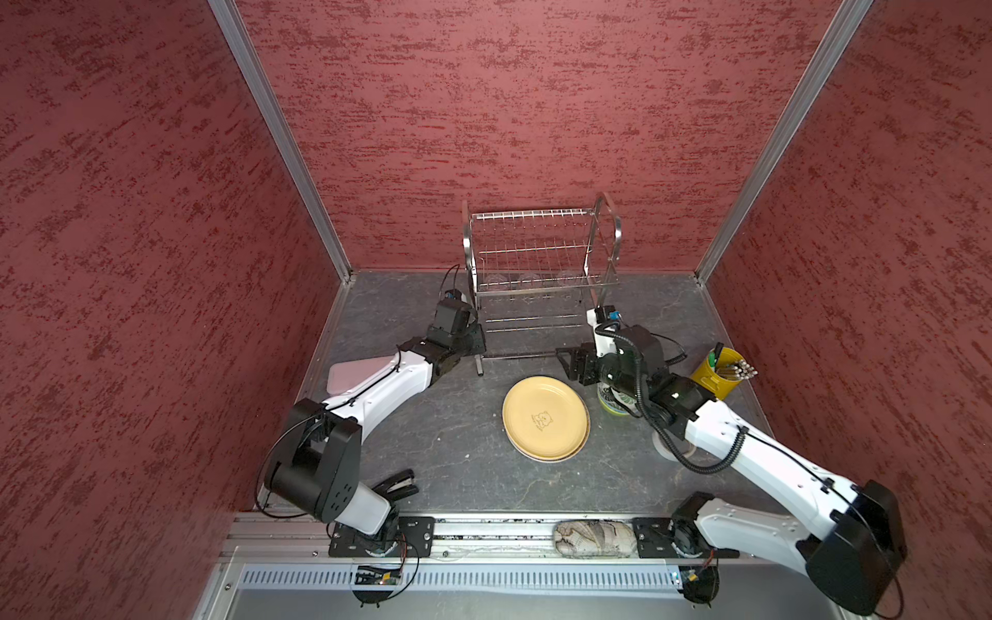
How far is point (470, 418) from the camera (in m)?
0.920
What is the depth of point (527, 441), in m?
0.847
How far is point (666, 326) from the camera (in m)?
1.103
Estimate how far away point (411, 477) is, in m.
0.824
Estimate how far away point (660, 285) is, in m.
1.207
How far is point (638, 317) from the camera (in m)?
1.126
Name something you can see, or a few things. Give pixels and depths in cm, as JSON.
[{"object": "yellow bear plate", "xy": [544, 419], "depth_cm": 88.6}, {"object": "chrome two-tier dish rack", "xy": [533, 295], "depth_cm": 104.4}]
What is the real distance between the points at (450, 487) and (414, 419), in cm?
18.7
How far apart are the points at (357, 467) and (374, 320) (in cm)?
69.5
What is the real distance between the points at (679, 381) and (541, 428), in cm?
37.6
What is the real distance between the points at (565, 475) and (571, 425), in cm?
10.6
